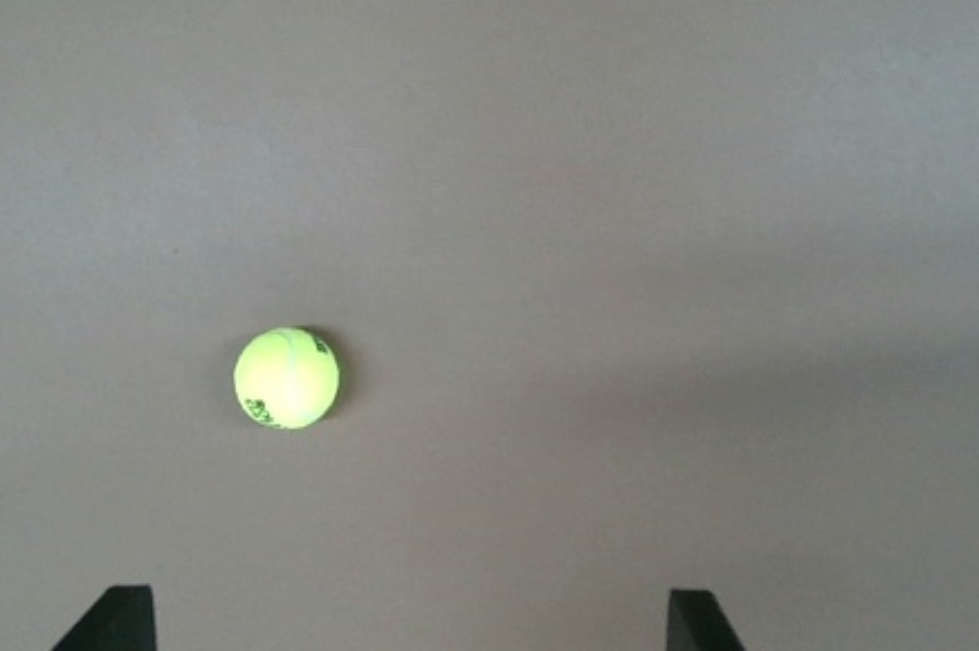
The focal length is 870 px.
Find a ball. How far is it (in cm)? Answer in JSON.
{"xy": [286, 373], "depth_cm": 57.5}
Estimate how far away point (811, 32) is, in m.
0.589
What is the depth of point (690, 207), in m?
0.603
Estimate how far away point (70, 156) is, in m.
0.603
